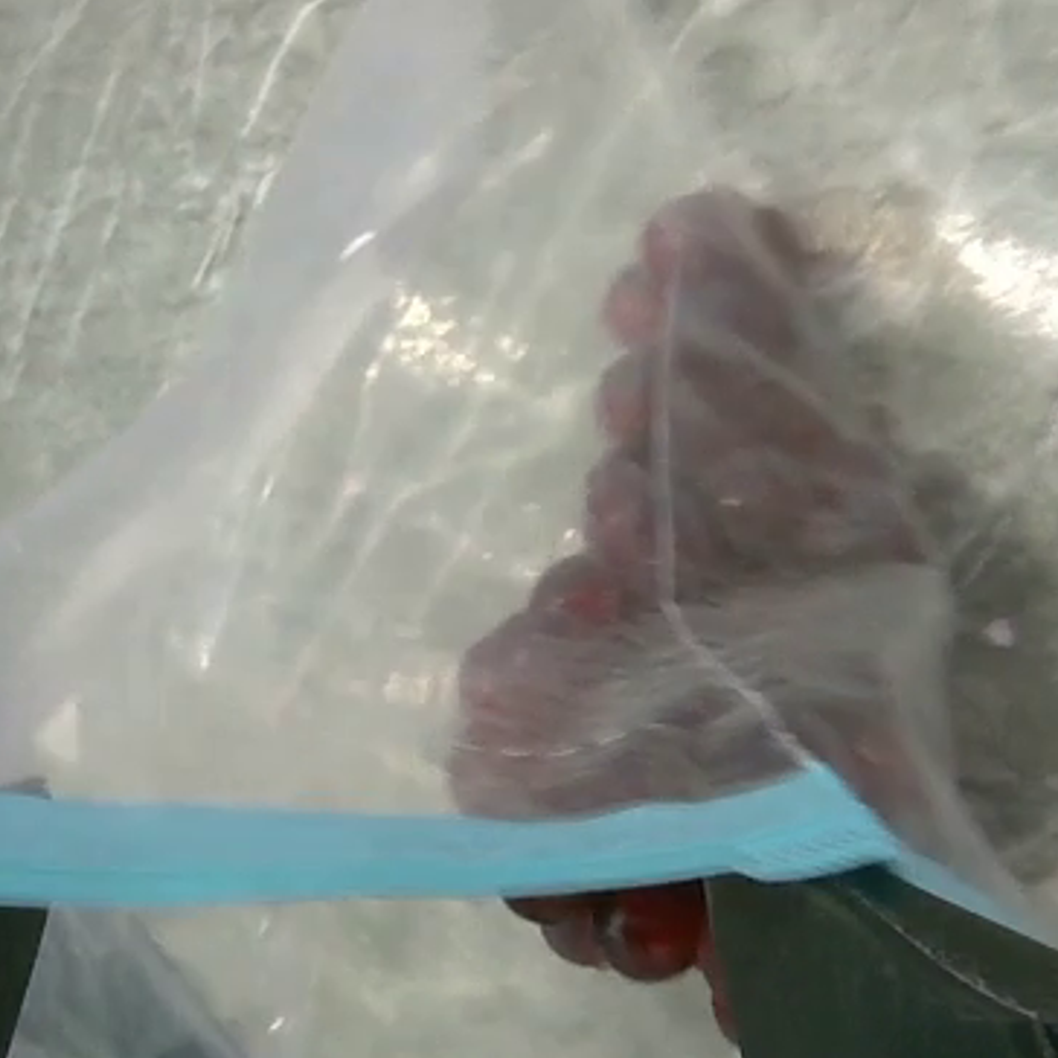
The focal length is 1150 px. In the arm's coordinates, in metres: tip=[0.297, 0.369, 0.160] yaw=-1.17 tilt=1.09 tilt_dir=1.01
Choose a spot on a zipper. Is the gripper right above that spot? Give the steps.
Zipper: pixel (277, 844)
Going straight down, the gripper lands at: (874, 734)
Error right in the image ≈ 0.021 m (as if seen from straight overhead; perspective puts the point's pixel left of the landing spot)
Error up in the image ≈ 0.004 m
Image right, in the arm's axes = (cos(yaw), sin(yaw)) = (cos(-1.17), sin(-1.17)) = (0.390, -0.921)
Image up, in the arm's axes = (-sin(yaw), cos(yaw)) = (0.921, 0.390)
Move = error right × image right + error up × image up = 0.021 × (0.390, -0.921) + 0.004 × (0.921, 0.390) = (0.012, -0.018) m
New position = tip + move = (0.297, 0.369) + (0.012, -0.018) = (0.309, 0.351) m
Distance to move = √(0.012² + (-0.018)²) = 0.022 m
Lined up (within 0.02 m)? 0.022 ≥ 0.02, so no
